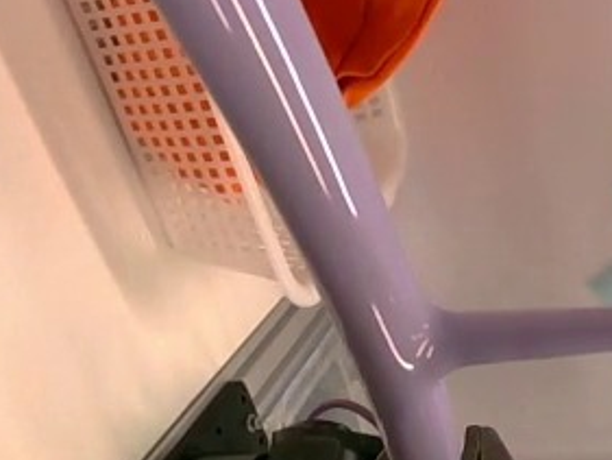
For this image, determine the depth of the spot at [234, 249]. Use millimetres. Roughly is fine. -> 568
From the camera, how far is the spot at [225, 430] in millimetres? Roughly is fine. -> 628
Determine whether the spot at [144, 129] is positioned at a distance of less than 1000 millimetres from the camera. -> yes
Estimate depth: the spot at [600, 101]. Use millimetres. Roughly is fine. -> 667
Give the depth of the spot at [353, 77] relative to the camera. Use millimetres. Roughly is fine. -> 550
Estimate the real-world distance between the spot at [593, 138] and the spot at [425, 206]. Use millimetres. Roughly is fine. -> 164
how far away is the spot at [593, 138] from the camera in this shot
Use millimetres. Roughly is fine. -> 681
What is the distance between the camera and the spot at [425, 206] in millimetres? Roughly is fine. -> 773
